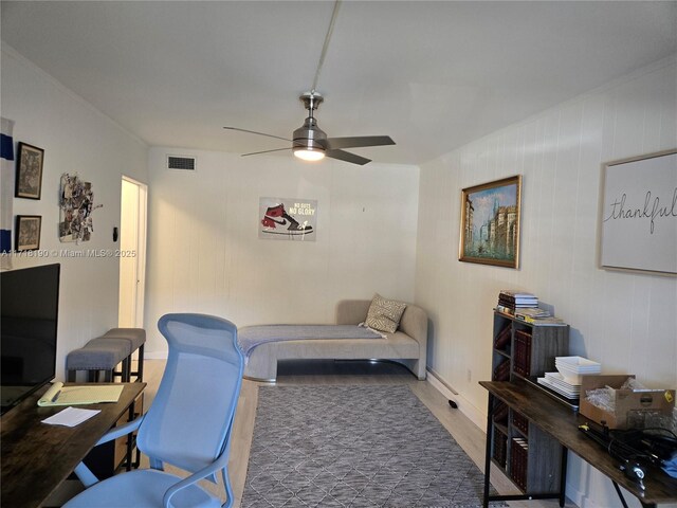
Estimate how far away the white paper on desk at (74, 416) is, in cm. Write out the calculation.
Edge pixels: (41, 422), (100, 411)
Real size ≈ 28.3 cm
Size in the image = √((100 - 41)² + (422 - 411)²) = 60 px
Focal length ≈ 420 px
Distance from the camera = focal length × real size / size in the image = 420 × 28.3 / 60 = 198.1 cm
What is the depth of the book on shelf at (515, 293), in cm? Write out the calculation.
Edge pixels: (499, 293), (535, 295)
Real size ≈ 25.6 cm
Size in the image = √((535 - 499)² + (295 - 293)²) = 36 px
Distance from the camera = focal length × real size / size in the image = 420 × 25.6 / 36 = 298.7 cm
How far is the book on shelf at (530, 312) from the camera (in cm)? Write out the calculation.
Edge pixels: (514, 314), (550, 314)
Real size ≈ 23.7 cm
Size in the image = 550 - 514 = 36 px
Distance from the camera = focal length × real size / size in the image = 420 × 23.7 / 36 = 276.5 cm
